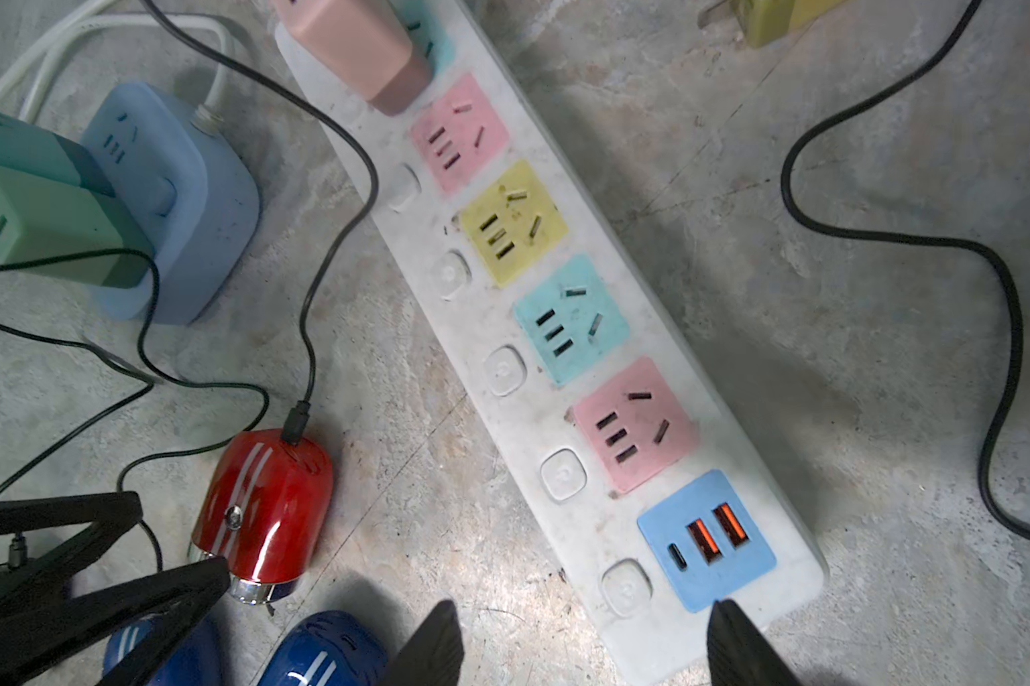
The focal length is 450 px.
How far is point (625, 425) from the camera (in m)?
0.159
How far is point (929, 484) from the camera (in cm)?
16.0
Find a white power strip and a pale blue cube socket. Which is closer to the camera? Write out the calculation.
White power strip: pixel (522, 418), depth ~ 16.9 cm
Pale blue cube socket: pixel (214, 181), depth ~ 21.8 cm
Compare the depths: 16.9 < 21.8
Answer: white power strip
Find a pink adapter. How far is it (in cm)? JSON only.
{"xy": [353, 43], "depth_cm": 15.4}
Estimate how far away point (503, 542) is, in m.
0.200
